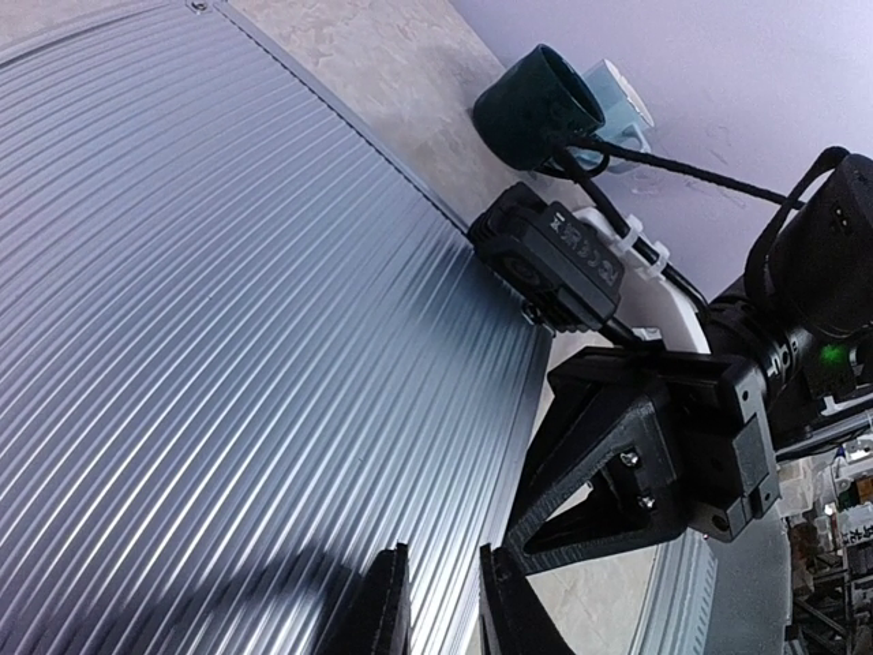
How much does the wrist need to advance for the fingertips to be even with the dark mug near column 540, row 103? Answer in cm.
Still 32.7 cm.
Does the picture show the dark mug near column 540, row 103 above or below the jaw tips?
The dark mug near column 540, row 103 appears above the jaw tips in the picture.
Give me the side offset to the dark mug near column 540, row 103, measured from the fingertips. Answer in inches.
Around 3.2 in to the right.
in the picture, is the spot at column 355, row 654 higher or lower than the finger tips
The spot at column 355, row 654 is lower in the picture.
